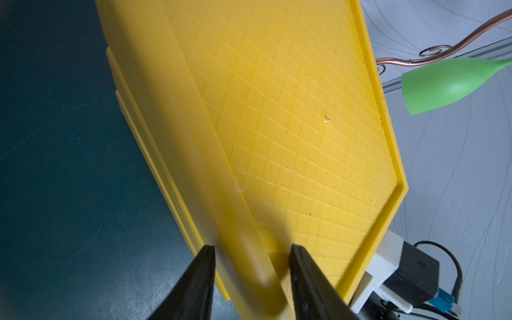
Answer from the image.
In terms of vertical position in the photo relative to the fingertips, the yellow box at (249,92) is further up.
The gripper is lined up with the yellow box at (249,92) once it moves 0.2 cm to the left and 7.5 cm up.
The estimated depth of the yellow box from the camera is 8.2 cm.
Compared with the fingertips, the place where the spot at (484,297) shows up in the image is lower.
